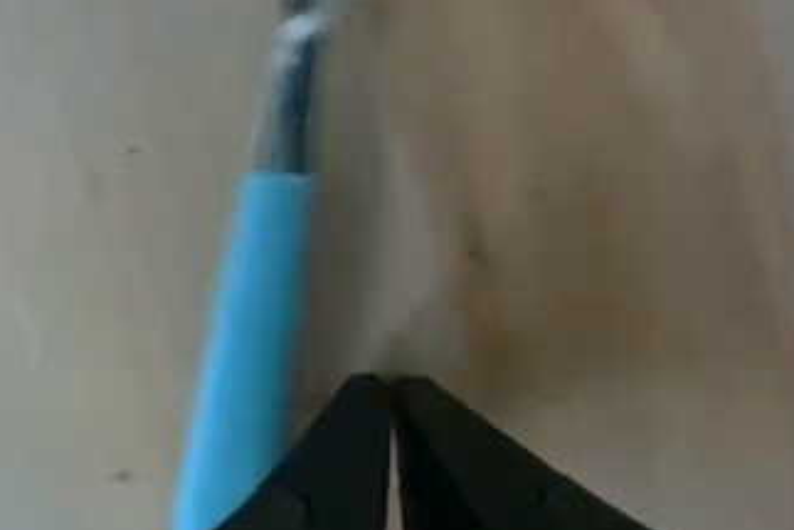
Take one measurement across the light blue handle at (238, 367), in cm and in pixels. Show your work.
True size: about 1.2 cm
Endpoints: (204, 362), (291, 377)
Apparent size = sqrt((291 - 204)^2 + (377 - 362)^2) = 88 px
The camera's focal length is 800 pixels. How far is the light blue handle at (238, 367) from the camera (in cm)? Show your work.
Depth = focal length * true size / apparent size = 800 * 1.2 / 88 = 10.9 cm
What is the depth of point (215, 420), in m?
0.11
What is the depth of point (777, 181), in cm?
9.9
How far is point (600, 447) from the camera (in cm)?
11.0
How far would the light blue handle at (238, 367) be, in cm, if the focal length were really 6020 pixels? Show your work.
Depth = focal length * true size / apparent size = 6020 * 1.2 / 88 = 82.1 cm
